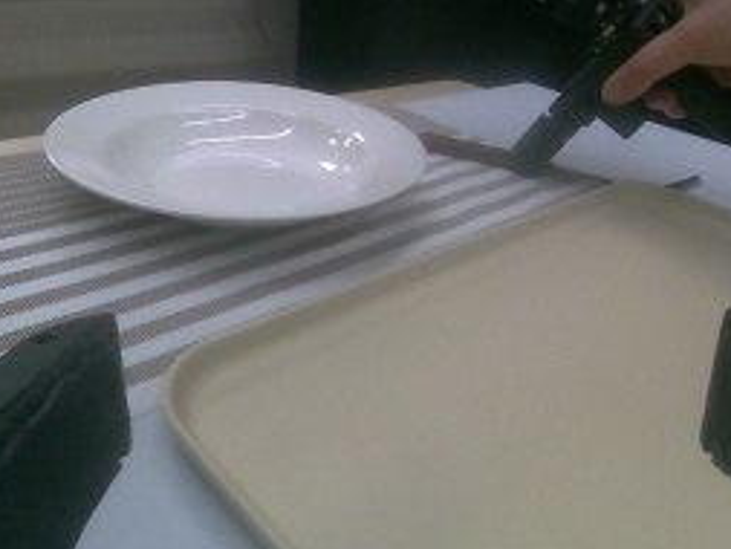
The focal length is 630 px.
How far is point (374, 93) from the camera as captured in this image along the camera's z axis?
2.282ft

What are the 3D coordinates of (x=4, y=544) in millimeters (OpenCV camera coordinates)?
(-37, 28, 62)

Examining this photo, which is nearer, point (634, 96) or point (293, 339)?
point (293, 339)

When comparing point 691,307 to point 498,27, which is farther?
point 498,27

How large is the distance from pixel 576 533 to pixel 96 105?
35.5 centimetres

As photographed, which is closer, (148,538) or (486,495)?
(148,538)

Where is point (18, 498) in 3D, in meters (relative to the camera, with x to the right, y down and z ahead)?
(-0.037, 0.024, 0.065)

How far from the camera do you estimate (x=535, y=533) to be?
191mm

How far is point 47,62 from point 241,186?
4.195 ft

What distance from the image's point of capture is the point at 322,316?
0.270 m

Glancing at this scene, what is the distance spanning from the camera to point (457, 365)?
25.8cm

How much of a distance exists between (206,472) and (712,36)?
361 mm

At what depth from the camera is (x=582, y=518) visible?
19.8 centimetres

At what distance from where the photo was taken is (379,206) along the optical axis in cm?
38.8

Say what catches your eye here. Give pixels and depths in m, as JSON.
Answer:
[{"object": "tray", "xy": [550, 385], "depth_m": 0.254}, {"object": "plate", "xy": [232, 151], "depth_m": 0.418}]

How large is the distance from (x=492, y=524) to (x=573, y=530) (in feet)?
0.085

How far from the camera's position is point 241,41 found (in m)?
1.733

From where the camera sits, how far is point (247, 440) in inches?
8.23
